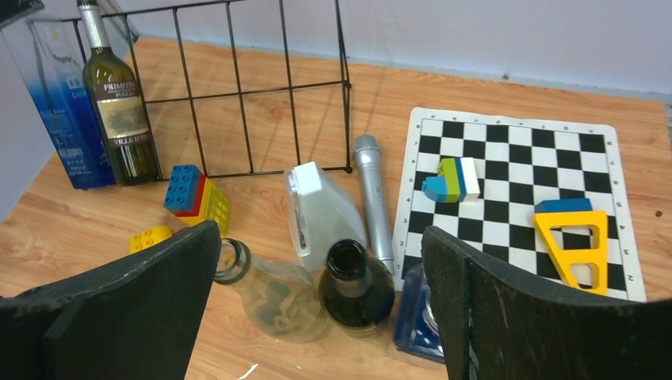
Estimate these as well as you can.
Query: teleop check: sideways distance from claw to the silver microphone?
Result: right by 6.1cm
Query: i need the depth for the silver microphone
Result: 55.5cm
